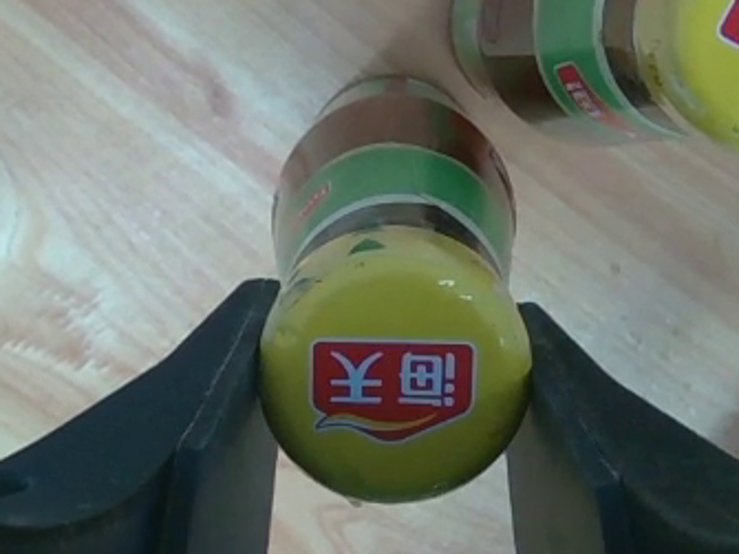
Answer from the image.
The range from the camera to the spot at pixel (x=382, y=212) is 12.7 centimeters.
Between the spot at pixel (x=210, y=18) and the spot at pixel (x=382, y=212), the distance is 18.1 centimeters.
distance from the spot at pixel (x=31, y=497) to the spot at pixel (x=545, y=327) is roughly 7.2 centimeters
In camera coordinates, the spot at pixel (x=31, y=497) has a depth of 7.2 centimeters.
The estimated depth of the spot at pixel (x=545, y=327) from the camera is 12.5 centimeters.
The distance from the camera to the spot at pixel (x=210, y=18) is 28.6 centimeters.
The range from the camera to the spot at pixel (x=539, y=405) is 10.4 centimeters.
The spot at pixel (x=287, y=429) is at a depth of 11.5 centimeters.
